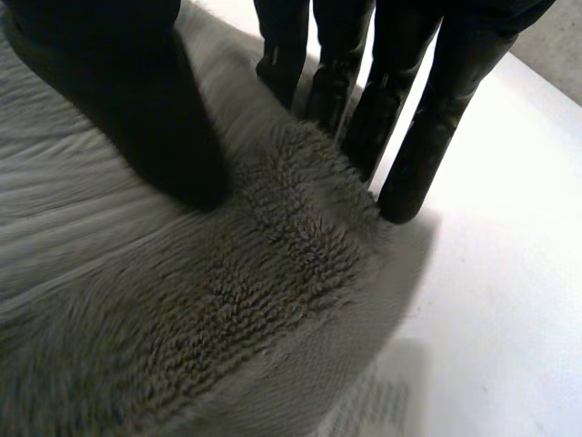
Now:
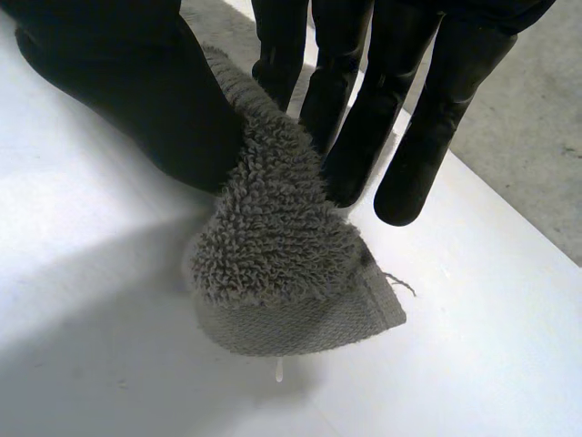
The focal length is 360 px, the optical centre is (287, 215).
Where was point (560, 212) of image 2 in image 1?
out of view
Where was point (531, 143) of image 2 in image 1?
out of view
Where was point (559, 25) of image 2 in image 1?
out of view
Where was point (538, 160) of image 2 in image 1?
out of view
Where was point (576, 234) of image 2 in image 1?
out of view
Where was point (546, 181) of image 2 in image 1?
out of view
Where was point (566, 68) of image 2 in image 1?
out of view
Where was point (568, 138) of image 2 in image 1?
out of view
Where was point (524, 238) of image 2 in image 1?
out of view
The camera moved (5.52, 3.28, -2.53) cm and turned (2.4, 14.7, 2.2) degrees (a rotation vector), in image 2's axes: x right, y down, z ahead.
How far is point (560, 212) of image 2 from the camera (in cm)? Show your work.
Same point in image 1: out of view, so can't triangulate
Depth ~ 53.2 cm
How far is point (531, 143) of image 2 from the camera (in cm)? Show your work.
Same point in image 1: out of view, so can't triangulate
Depth ~ 52.9 cm
